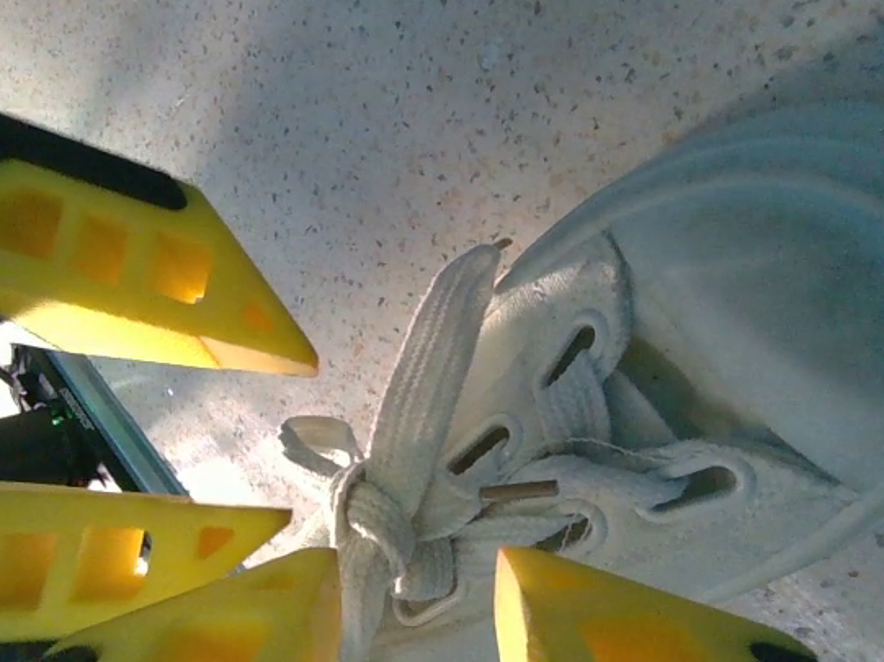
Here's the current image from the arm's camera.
The along-axis distance from the fingertips to the white sneaker at pixel (690, 376) works out to 0.044 m.
The side offset from the fingertips to the white sneaker at pixel (690, 376) works out to 0.055 m right.
